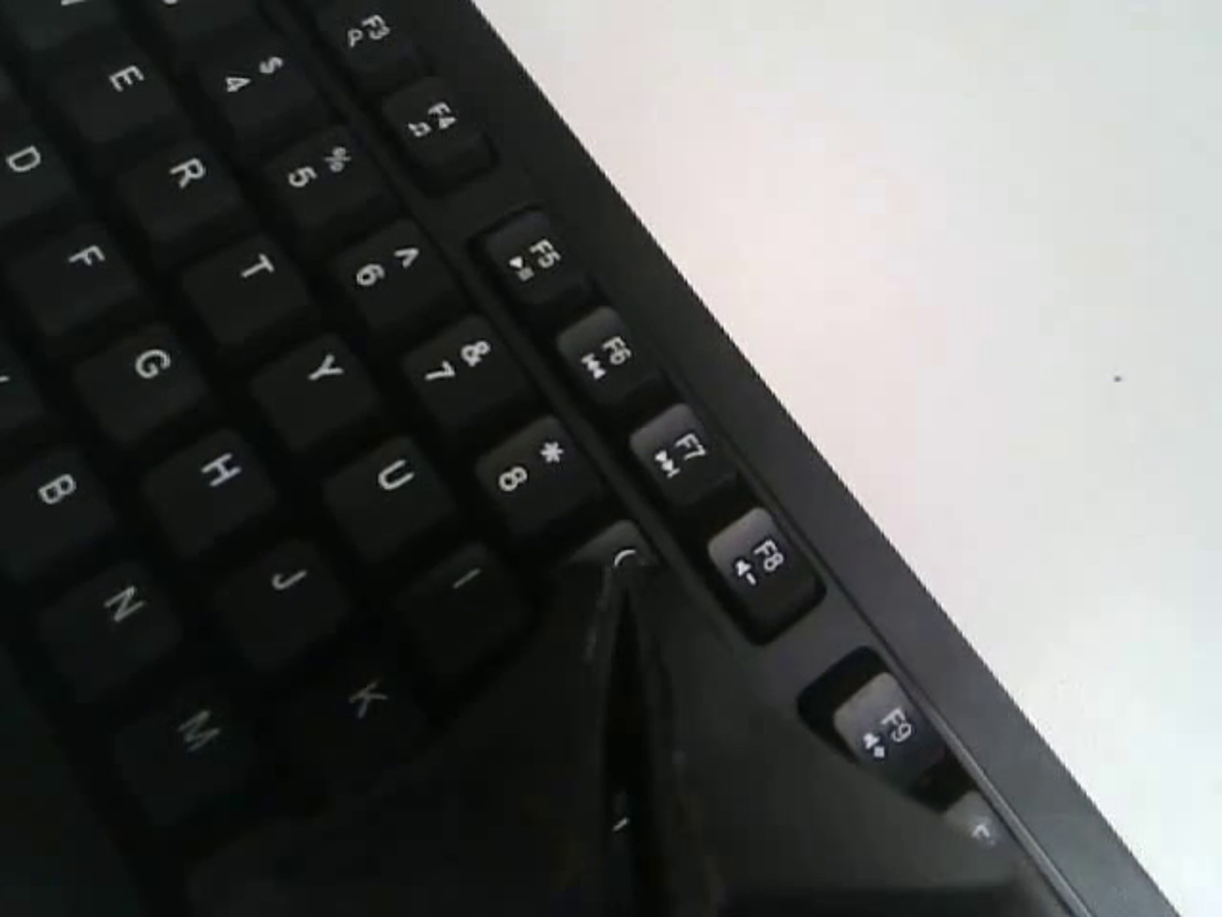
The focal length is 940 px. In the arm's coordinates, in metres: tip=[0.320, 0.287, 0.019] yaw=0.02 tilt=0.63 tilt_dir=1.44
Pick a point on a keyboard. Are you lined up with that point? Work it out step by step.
Keyboard: at (354, 362)
Where the gripper would land if lowered straight down: (610, 683)
Offset right in the picture ≈ -0.039 m
Offset up in the picture ≈ 0.045 m
Picture right, in the arm's axes = (cos(yaw), sin(yaw)) = (cos(0.02), sin(0.02)) = (1.000, 0.020)
Picture up, in the arm's axes = (-sin(yaw), cos(yaw)) = (-0.020, 1.000)
Move = offset right × picture right + offset up × picture up = -0.039 × (1.000, 0.020) + 0.045 × (-0.020, 1.000) = (-0.040, 0.044) m
Target = tip + move = (0.320, 0.287) + (-0.040, 0.044) = (0.280, 0.331) m
Distance to move = √((-0.040)² + 0.044²) = 0.059 m
Lined up (within 0.02 m)? 0.059 ≥ 0.02, so no
